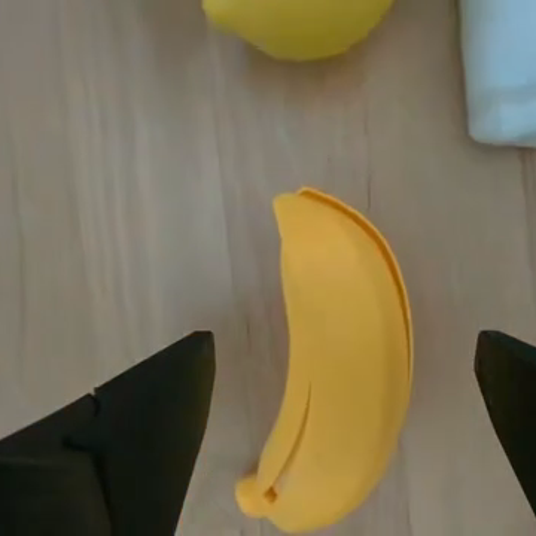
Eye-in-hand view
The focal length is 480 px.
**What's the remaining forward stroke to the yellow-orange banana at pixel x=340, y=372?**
0.8 cm.

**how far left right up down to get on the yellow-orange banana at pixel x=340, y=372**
Left 0.2 cm, down 0.9 cm.

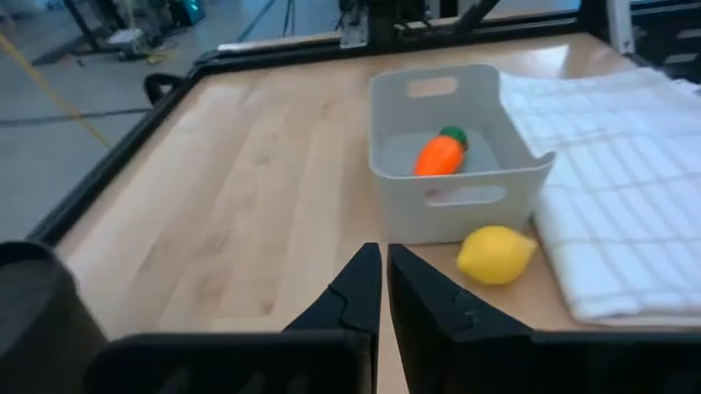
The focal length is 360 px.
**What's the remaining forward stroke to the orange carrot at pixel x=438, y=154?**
24.1 cm.

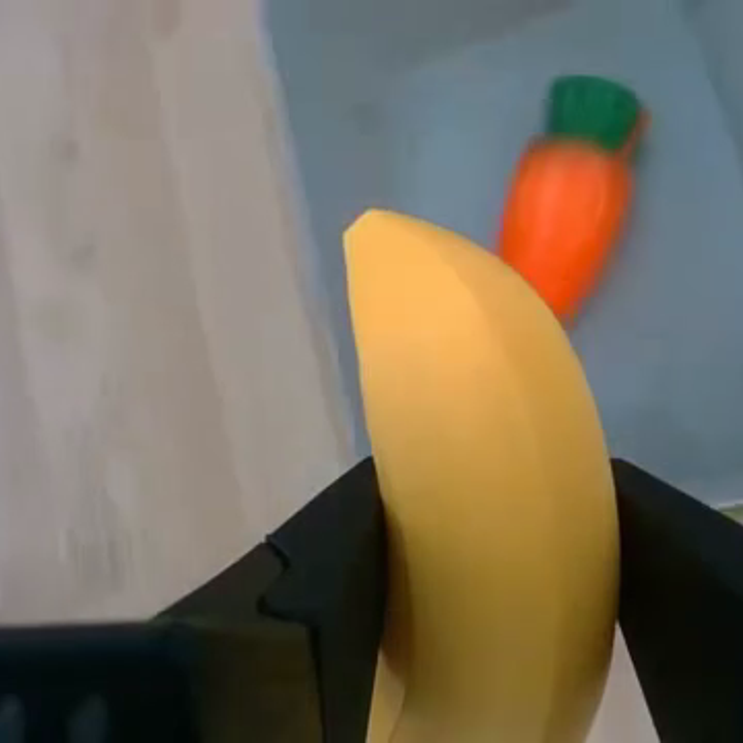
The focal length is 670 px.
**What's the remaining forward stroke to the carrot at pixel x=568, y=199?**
11.2 cm.

